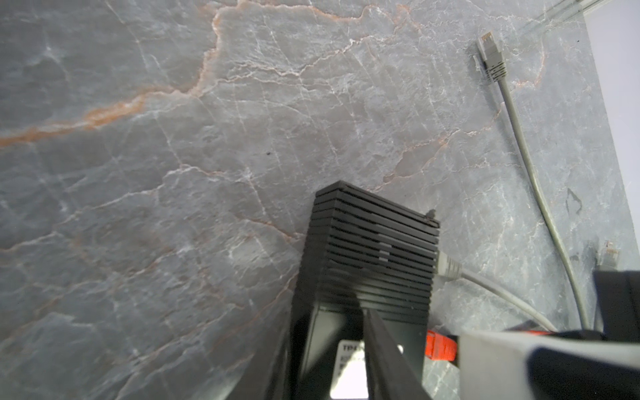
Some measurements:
**Which way would a fan aimed from the loose grey plug located at column 492, row 55 at the switch push the air, left or right as seen by the camera?**
left

**To move the view from the loose grey plug located at column 492, row 55 over to the switch, should the frame pan left or right?**
left

**Fill the blank with left or right so the sentence is incorrect for the camera view: 'The gripper is not to the ___ of the red plug located at column 439, row 344.'**
left

